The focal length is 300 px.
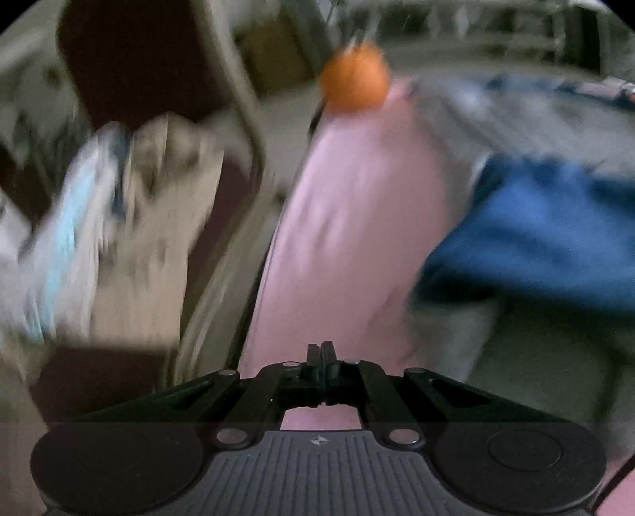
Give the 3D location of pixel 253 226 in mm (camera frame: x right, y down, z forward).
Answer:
(-70, -54, 296)

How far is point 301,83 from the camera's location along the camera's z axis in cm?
181.9

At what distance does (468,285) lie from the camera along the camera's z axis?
0.524ft

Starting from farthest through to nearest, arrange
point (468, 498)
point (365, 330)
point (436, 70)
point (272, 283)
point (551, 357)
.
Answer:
point (436, 70) → point (272, 283) → point (365, 330) → point (551, 357) → point (468, 498)

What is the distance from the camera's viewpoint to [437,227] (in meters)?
0.218

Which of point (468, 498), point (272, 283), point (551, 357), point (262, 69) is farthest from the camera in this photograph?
point (262, 69)

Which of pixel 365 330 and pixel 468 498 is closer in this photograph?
pixel 468 498

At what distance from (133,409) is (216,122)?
14.88 inches

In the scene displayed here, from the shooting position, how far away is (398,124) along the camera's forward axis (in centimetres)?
33.2

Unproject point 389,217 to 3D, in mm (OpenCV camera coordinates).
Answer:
(56, -52, 241)

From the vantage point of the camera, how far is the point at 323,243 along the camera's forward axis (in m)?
0.247

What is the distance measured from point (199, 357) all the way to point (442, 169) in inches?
10.78

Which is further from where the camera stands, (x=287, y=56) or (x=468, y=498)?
(x=287, y=56)

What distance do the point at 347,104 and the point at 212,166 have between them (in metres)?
0.196

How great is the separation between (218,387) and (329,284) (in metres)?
0.145

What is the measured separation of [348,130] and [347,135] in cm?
1.4

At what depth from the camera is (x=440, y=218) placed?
0.729 ft

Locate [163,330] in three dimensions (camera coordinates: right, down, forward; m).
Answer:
(-0.118, 0.038, 0.196)

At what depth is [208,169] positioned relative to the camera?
0.278 metres

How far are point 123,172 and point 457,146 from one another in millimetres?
326

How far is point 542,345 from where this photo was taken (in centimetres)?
13.1

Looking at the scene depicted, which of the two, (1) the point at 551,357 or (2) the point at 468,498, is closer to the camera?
(2) the point at 468,498

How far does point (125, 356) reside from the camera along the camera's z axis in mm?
181
